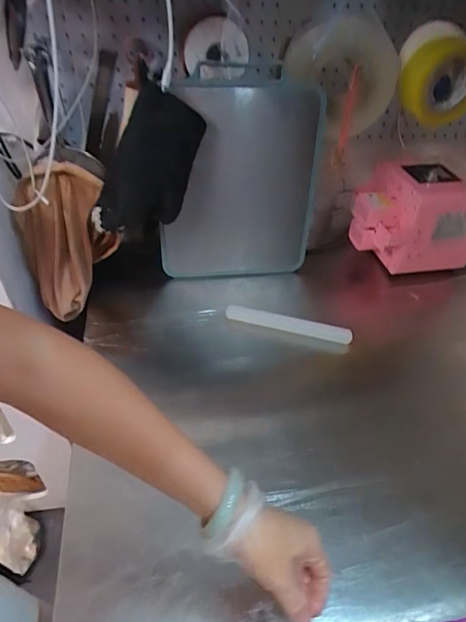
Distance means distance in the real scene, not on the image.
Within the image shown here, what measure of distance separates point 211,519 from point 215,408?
80.2cm

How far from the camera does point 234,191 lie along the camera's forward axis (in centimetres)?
78.6

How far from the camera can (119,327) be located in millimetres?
757

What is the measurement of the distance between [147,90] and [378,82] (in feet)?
1.17

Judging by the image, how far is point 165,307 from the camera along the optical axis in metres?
0.85

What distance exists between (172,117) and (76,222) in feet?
0.82

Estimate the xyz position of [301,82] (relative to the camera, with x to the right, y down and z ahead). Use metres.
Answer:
(0.111, -0.369, 0.691)

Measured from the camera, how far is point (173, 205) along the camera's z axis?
80.3cm

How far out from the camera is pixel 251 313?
0.77 m

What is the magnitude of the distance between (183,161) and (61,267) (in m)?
0.30

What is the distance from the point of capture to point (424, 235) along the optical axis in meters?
0.82

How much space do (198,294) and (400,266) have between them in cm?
42.1

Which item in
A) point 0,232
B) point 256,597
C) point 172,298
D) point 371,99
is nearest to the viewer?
point 256,597

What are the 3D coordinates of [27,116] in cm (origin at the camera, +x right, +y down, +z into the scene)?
(-35.6, -33.7, 74.4)

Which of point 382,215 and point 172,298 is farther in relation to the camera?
point 172,298

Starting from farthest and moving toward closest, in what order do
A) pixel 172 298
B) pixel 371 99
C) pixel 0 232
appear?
pixel 172 298 → pixel 0 232 → pixel 371 99

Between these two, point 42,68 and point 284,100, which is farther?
point 284,100

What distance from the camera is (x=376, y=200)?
83.5 centimetres

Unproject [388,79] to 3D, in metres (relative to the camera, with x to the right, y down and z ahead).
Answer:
(0.246, -0.366, 0.678)

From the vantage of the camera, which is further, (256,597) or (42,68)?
(42,68)

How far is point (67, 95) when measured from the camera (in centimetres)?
75.6

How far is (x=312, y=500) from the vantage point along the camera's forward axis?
21.22 inches

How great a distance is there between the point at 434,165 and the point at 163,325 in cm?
62.1
